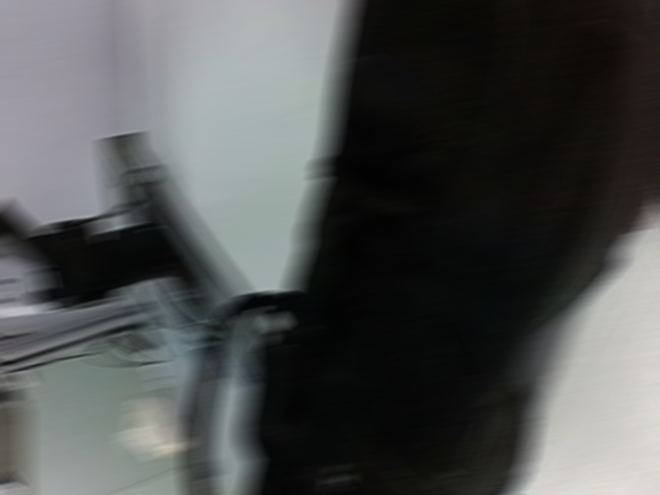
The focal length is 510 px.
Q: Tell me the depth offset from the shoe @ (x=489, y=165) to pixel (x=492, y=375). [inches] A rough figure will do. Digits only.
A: 1
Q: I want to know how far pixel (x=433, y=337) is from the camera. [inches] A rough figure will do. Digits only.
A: 5
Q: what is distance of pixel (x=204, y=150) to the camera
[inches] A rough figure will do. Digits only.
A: 17
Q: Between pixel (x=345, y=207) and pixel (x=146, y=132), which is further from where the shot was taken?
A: pixel (x=146, y=132)
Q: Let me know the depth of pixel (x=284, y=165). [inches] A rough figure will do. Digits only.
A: 12
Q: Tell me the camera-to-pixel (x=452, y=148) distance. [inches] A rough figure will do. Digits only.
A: 4
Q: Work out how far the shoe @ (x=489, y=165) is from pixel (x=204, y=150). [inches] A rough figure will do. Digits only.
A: 14
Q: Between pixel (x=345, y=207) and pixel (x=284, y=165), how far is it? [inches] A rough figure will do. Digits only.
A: 7
